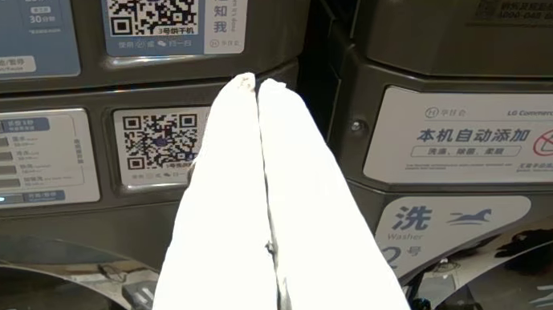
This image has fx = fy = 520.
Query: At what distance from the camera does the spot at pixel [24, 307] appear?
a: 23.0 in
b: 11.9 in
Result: a
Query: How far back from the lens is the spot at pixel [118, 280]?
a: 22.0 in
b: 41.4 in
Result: a
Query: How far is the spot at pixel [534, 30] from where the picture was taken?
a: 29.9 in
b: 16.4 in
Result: b
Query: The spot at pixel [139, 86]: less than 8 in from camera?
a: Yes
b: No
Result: b
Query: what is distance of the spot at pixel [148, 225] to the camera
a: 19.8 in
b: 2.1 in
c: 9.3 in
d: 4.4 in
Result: a
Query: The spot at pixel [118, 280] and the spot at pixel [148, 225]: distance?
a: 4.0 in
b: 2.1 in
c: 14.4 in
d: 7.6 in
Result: a
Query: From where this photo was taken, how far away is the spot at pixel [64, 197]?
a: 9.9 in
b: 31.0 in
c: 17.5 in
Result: c
